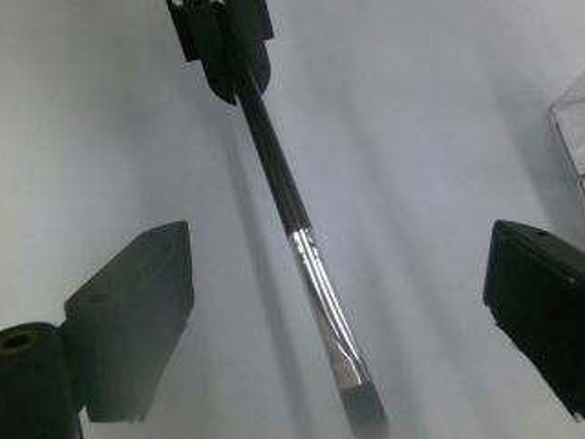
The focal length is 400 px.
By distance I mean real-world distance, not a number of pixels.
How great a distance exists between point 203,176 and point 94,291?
13.6cm

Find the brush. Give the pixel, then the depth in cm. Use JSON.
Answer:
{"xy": [302, 240], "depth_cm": 10.6}

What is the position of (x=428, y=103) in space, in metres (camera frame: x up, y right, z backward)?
(0.059, 0.070, -0.201)

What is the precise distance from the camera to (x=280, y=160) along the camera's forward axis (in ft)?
0.386

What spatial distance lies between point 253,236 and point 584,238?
15.1 centimetres

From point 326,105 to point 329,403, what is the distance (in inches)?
5.56

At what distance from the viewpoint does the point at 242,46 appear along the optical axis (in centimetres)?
14.3

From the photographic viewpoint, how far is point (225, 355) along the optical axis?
0.172 m

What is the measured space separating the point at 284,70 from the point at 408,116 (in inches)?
2.77

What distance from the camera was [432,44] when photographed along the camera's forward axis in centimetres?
21.1

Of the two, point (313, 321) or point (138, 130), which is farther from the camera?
point (138, 130)

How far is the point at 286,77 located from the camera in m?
0.212

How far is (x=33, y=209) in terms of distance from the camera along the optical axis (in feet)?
0.656

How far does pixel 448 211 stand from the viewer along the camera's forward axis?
0.602 feet

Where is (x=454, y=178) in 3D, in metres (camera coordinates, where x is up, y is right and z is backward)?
(0.020, 0.078, -0.188)

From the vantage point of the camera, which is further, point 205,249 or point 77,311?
point 205,249

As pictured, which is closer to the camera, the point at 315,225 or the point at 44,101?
the point at 315,225

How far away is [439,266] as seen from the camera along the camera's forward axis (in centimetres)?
17.6
